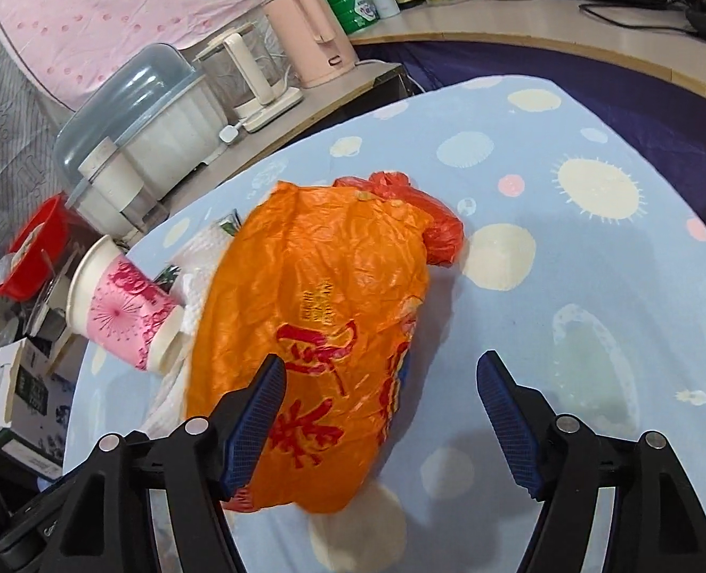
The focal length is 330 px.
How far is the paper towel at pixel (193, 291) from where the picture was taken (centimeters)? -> 19.8
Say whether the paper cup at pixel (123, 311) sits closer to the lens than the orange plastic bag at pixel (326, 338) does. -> No
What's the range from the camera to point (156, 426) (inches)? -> 7.0
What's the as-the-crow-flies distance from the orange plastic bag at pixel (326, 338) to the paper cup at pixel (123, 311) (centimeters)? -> 15.0
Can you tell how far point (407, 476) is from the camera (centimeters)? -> 13.1
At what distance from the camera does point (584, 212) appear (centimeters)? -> 16.2
